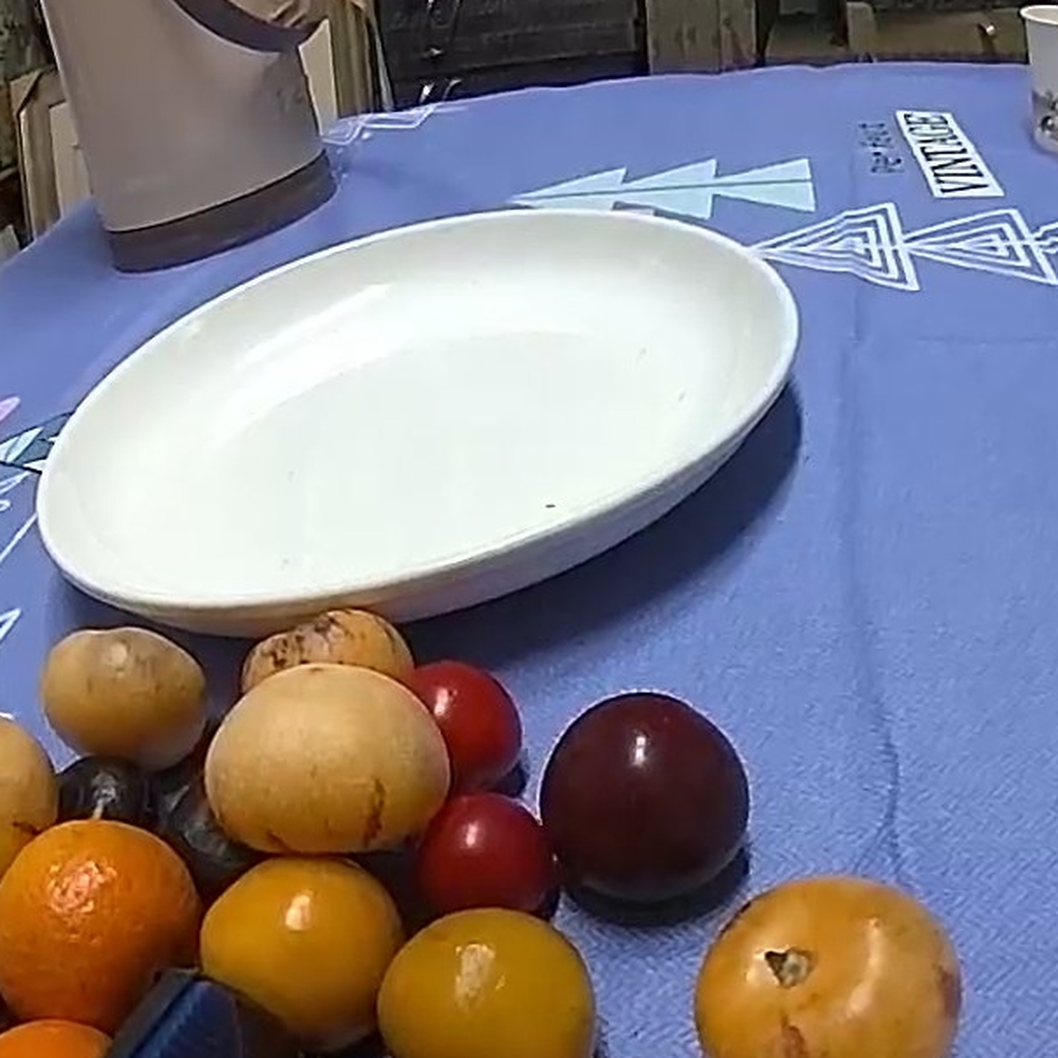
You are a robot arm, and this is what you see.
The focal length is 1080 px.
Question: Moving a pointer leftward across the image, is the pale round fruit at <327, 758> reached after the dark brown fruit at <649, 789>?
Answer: yes

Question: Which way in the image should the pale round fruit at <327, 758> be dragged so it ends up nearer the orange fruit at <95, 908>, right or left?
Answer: left

